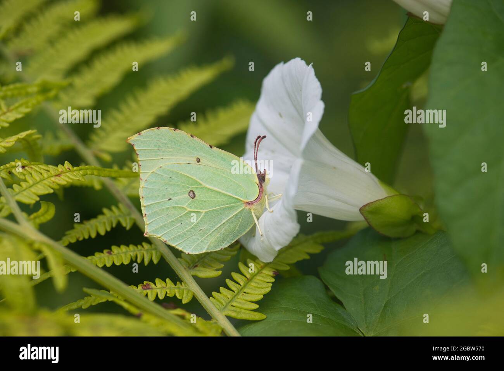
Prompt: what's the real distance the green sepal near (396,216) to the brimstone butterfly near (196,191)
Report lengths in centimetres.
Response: 5.3 centimetres

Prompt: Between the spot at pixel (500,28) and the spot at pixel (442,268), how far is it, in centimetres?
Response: 5.4 centimetres

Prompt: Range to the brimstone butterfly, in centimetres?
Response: 18.3 centimetres

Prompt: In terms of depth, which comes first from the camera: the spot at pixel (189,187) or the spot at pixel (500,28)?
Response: The spot at pixel (500,28)

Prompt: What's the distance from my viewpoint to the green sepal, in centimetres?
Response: 16.8 centimetres

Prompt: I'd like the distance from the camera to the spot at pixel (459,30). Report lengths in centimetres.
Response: 13.9 centimetres

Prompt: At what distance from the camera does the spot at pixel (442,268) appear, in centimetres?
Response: 15.6 centimetres

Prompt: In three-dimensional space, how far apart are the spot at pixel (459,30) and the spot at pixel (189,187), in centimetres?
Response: 8.0 centimetres

